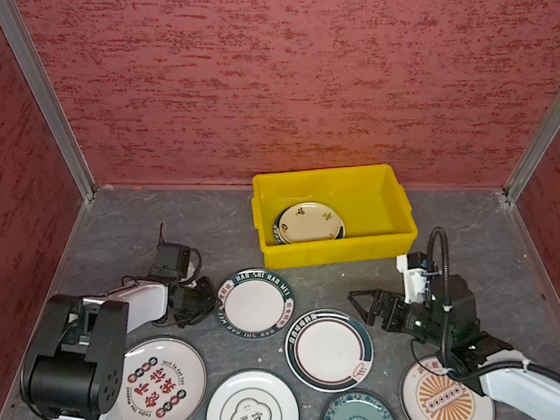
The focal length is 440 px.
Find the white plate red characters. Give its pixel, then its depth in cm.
(165, 379), 89.0 cm
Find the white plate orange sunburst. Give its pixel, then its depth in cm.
(453, 414), 85.4 cm
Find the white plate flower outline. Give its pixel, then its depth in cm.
(252, 416), 84.4 cm
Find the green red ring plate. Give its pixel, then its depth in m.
(328, 350), 0.934 m
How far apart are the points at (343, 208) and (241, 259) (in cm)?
31.2
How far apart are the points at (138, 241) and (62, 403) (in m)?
0.674
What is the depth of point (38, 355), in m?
0.502
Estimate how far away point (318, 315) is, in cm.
98.0
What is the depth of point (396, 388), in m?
0.876
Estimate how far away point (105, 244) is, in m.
1.123
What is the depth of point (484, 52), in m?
0.975
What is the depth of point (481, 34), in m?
0.944
